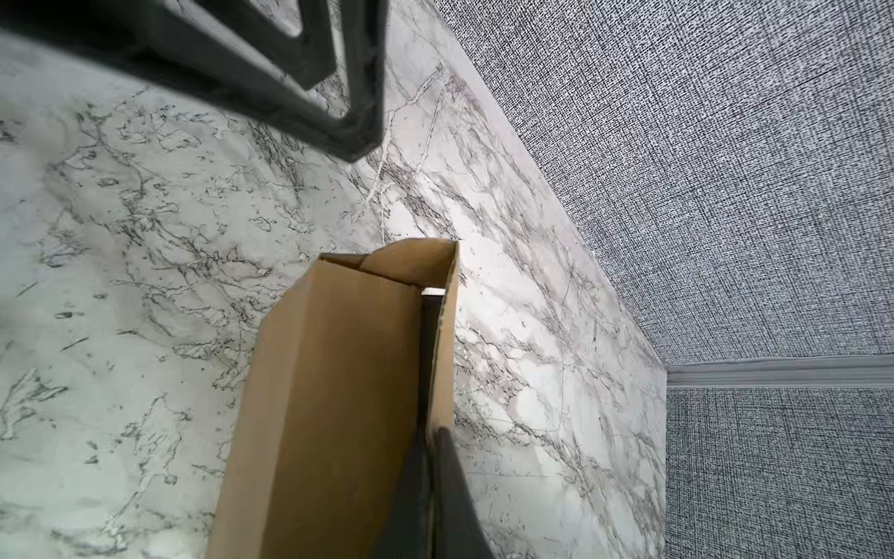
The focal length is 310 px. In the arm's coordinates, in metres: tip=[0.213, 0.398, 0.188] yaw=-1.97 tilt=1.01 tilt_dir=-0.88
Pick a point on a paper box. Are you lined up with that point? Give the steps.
Paper box: at (339, 387)
Going straight down, the gripper lands at: (386, 438)
Offset right in the picture ≈ -0.019 m
Offset up in the picture ≈ 0.016 m
Picture right, in the arm's axes = (cos(yaw), sin(yaw)) = (cos(-1.97), sin(-1.97)) = (-0.389, -0.921)
Picture up, in the arm's axes = (-sin(yaw), cos(yaw)) = (0.921, -0.389)
Move = offset right × picture right + offset up × picture up = -0.019 × (-0.389, -0.921) + 0.016 × (0.921, -0.389) = (0.022, 0.011) m
Goal = tip + move = (0.213, 0.398) + (0.022, 0.011) = (0.235, 0.409) m
Length of the move = √(0.022² + 0.011²) = 0.025 m
Lined up (within 0.02 m)? 0.025 ≥ 0.02, so no
